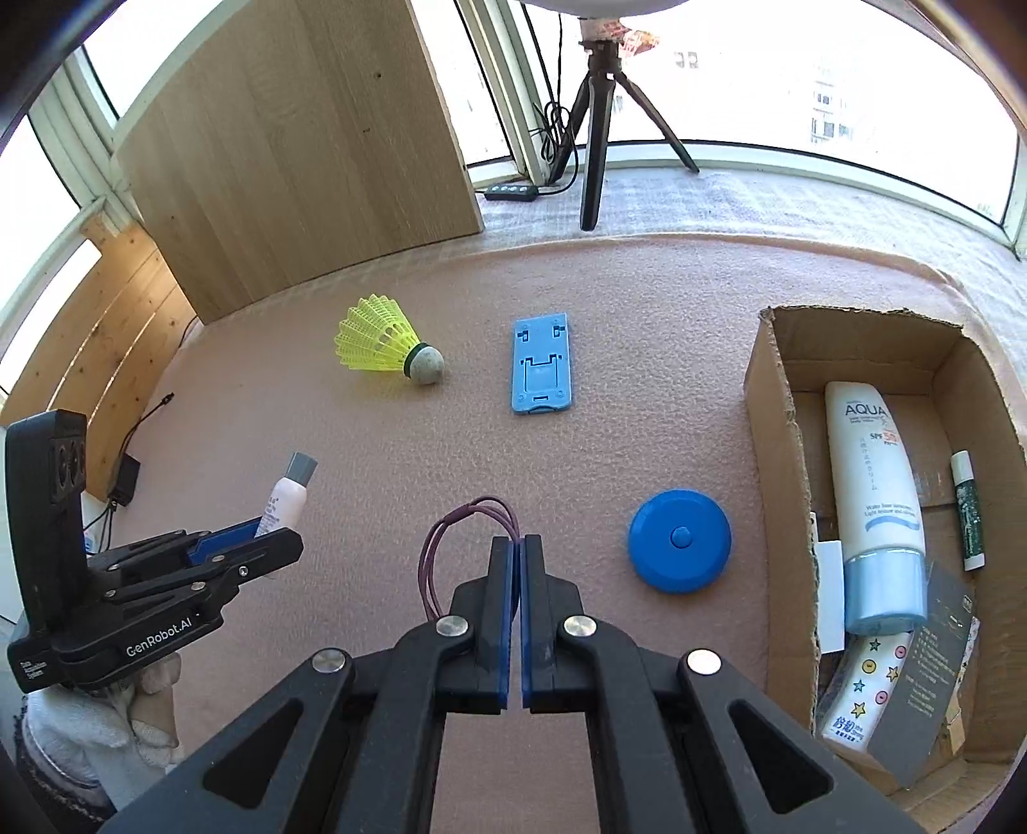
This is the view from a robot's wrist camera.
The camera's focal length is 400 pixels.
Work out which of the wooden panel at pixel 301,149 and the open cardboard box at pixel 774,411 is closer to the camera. The open cardboard box
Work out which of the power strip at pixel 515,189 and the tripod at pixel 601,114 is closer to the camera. The tripod
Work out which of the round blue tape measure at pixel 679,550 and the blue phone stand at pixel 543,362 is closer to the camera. The round blue tape measure
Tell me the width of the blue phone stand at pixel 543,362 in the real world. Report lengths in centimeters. 3.8 cm
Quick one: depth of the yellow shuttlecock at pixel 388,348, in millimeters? 259 mm
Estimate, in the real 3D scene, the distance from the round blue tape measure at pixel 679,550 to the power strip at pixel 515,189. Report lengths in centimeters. 41.8 cm
